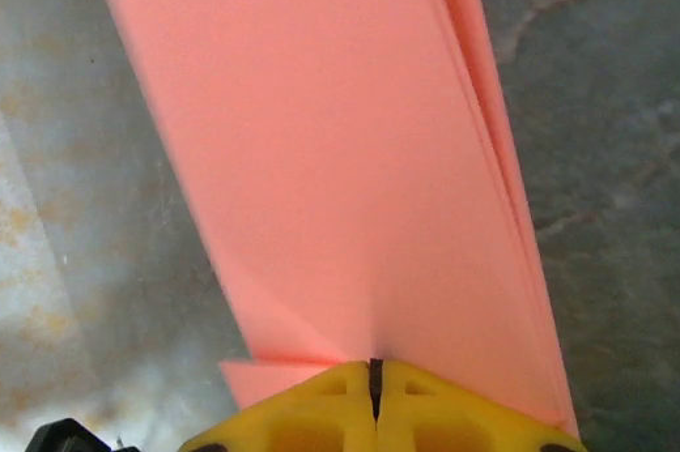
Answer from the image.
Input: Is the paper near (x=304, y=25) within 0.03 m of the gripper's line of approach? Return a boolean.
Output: false
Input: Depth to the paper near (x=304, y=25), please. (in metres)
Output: 0.078 m.
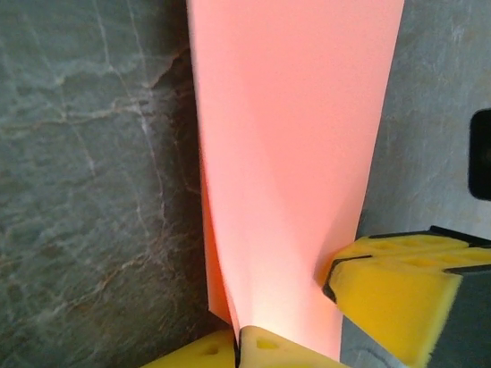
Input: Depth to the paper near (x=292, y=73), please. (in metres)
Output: 0.092 m.
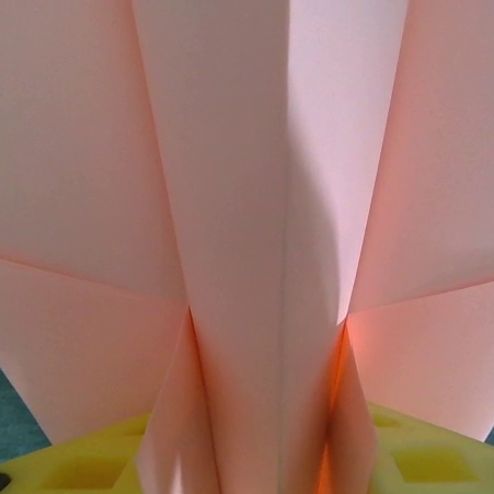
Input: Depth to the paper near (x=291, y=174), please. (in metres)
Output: 0.078 m.
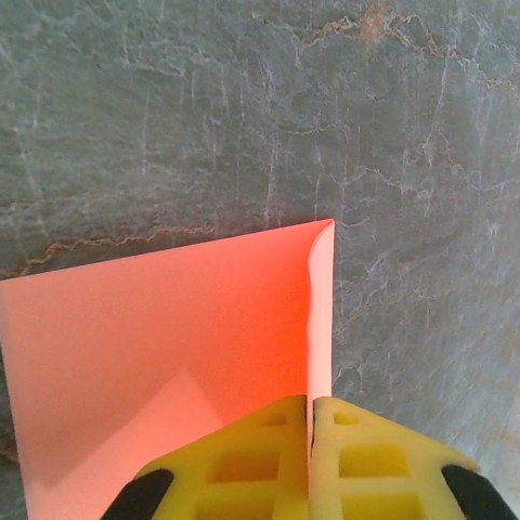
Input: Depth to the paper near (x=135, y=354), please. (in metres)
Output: 0.091 m.
